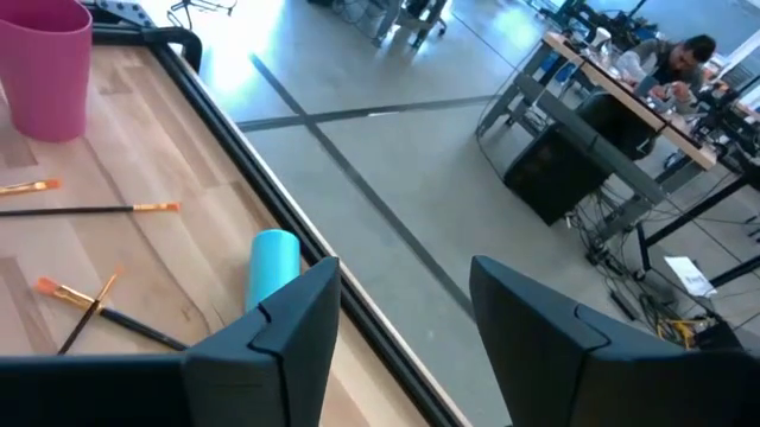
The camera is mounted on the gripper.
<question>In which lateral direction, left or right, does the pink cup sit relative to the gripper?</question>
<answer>Left</answer>
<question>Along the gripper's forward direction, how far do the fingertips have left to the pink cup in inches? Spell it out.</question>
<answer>Eleven inches</answer>
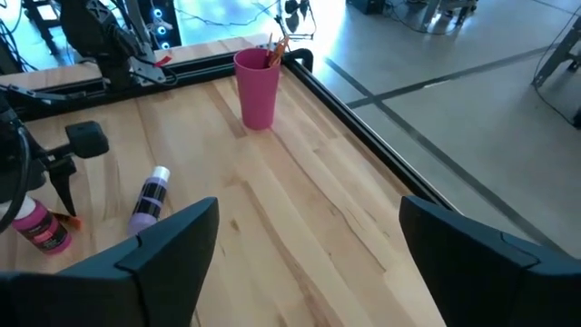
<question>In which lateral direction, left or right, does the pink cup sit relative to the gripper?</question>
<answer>Left</answer>
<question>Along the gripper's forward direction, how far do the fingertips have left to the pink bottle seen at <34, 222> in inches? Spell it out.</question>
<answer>Seven inches</answer>
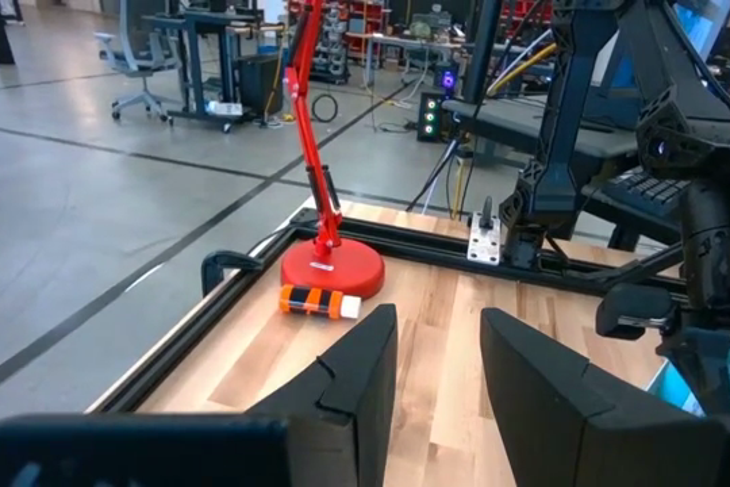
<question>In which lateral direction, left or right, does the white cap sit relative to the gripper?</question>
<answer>Left</answer>
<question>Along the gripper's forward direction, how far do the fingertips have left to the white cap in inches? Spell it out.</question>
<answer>Fifteen inches</answer>
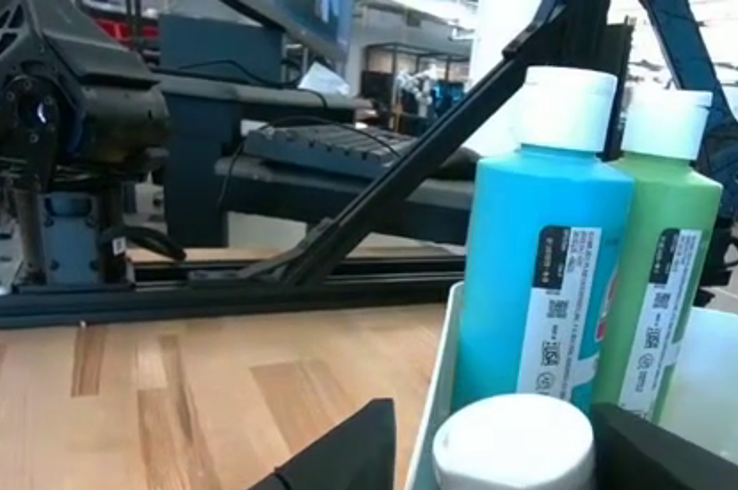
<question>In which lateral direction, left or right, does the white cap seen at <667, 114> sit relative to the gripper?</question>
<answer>Right</answer>
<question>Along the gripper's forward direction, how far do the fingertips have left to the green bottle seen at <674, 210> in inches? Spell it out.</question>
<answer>Four inches</answer>
